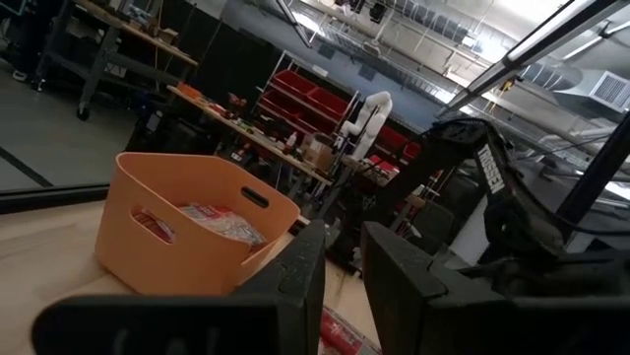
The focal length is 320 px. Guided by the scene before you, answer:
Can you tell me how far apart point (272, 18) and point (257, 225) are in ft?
15.549

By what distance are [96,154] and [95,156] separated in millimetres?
36

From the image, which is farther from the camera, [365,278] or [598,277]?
[598,277]

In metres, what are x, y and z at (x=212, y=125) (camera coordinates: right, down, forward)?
(-1.069, -0.553, 3.239)

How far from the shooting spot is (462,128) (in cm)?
53.4

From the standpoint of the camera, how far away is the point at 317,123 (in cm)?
377.4

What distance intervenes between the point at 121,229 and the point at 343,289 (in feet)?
1.407

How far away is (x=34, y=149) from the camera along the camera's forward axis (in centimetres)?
216.8

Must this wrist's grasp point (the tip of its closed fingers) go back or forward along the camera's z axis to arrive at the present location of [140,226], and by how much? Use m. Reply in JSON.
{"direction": "forward", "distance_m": 0.229}

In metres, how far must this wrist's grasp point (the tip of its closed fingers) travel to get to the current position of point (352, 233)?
0.657

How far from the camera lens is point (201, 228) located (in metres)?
0.325

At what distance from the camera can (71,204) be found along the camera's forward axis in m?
0.439

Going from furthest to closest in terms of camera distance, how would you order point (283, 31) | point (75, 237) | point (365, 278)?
1. point (283, 31)
2. point (75, 237)
3. point (365, 278)

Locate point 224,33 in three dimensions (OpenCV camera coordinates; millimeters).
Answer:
(-1240, -1976, 4262)

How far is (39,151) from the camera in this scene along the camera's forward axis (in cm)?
217.2

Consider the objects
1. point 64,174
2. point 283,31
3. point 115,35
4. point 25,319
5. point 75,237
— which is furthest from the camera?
point 283,31

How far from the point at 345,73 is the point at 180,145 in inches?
103.61

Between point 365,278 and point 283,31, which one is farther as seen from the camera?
point 283,31

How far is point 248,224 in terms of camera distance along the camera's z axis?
22.88 inches

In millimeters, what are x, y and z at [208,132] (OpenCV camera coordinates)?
(-1074, -468, 3137)

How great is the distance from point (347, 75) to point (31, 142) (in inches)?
143.34

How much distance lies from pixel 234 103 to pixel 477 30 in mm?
2416

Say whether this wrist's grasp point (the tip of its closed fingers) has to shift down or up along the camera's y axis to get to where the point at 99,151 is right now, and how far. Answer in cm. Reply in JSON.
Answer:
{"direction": "up", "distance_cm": 26.2}

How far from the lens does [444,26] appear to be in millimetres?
3110

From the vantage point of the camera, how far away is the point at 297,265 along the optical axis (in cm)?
7.1

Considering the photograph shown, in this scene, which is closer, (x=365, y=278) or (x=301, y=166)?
(x=365, y=278)

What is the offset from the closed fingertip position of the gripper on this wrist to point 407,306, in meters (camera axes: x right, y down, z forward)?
(0.009, 0.008, -0.042)
